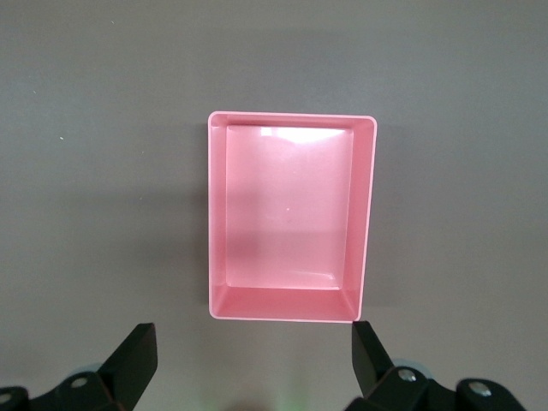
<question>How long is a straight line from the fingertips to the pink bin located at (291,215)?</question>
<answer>That's about 436 millimetres.</answer>
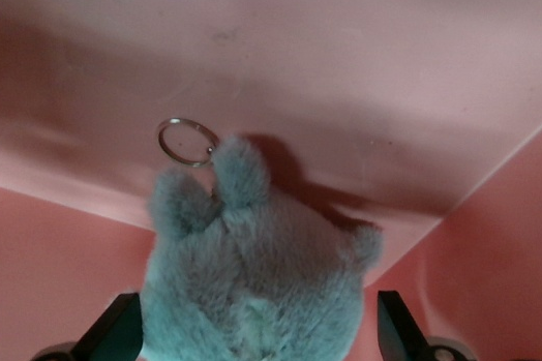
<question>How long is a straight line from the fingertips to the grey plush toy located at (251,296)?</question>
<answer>That's about 35 millimetres.</answer>
